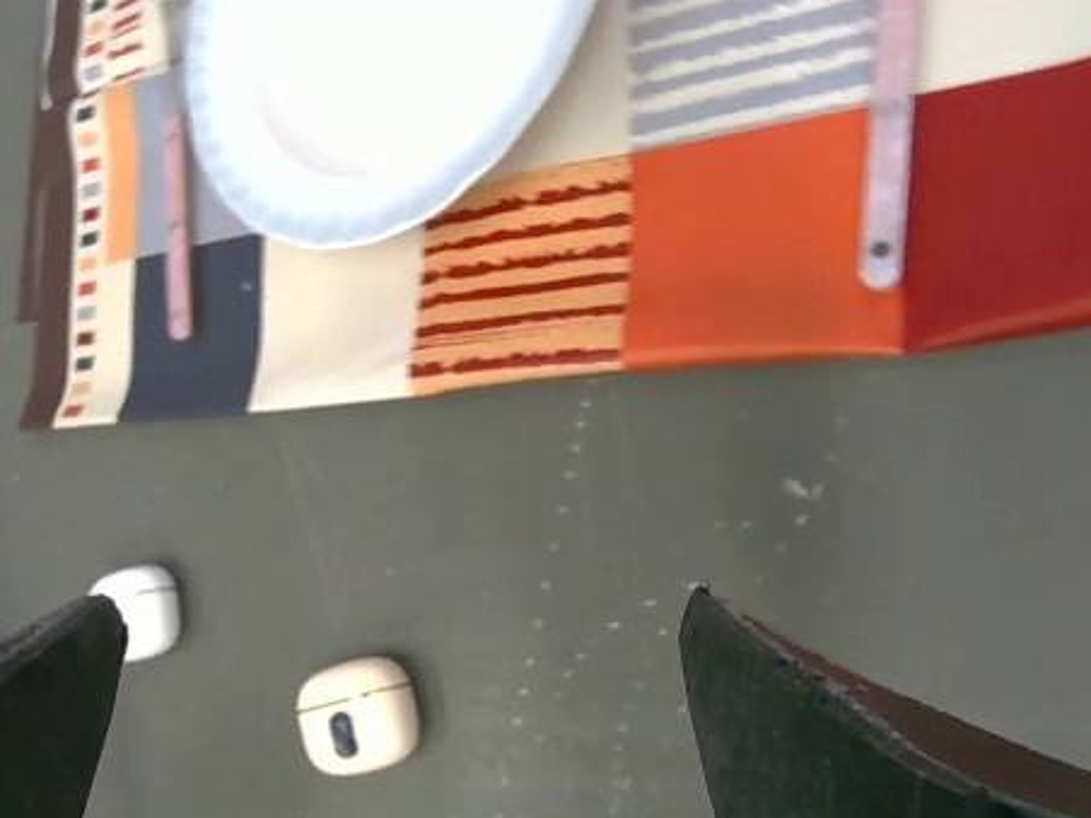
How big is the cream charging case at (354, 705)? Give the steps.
True size ≈ 4.3 cm
Endpoints: (345, 665), (371, 770)
Apparent size = √((371 − 345)² + (770 − 665)²) = 108 px
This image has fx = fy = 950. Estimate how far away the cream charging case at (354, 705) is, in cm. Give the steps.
Distance = focal length × true size / apparent size = 950 × 4.3 / 108 = 37.8 cm
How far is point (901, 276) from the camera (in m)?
0.301
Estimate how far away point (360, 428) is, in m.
0.419
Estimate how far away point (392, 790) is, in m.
0.397
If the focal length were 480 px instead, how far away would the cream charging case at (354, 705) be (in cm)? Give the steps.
Distance = focal length × true size / apparent size = 480 × 4.3 / 108 = 19.1 cm
